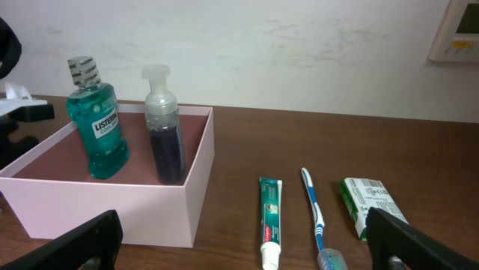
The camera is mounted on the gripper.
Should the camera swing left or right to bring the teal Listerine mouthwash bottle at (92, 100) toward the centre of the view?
left

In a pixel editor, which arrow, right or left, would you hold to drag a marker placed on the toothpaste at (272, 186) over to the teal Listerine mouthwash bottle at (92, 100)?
left

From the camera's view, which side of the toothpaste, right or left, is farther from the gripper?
right

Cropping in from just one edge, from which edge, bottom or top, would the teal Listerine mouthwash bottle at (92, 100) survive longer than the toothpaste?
bottom

